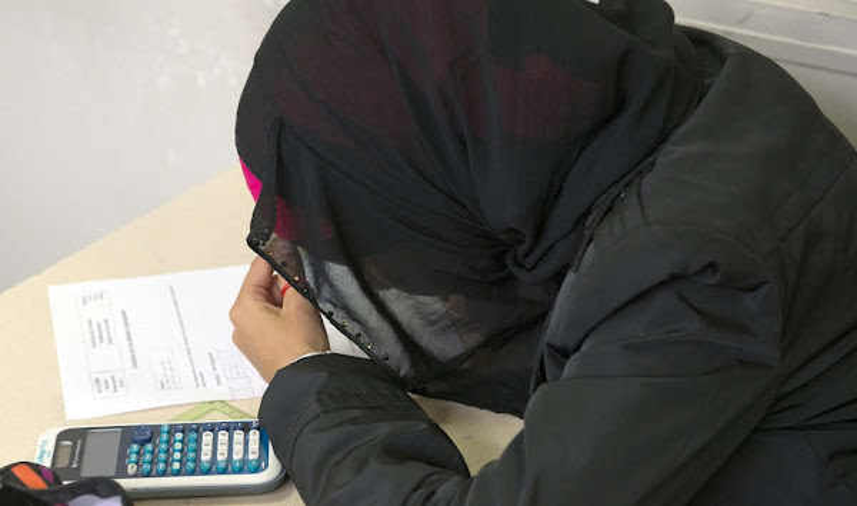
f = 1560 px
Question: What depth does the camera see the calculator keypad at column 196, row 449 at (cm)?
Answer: 119.4 centimetres.

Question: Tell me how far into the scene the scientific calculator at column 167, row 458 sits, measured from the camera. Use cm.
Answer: 119.1 centimetres.

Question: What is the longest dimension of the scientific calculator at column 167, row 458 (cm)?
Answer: 18.8 centimetres.

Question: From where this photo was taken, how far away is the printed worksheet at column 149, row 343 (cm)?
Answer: 133.4 centimetres.

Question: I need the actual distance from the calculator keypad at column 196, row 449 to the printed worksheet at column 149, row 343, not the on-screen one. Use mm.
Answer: 169 millimetres.

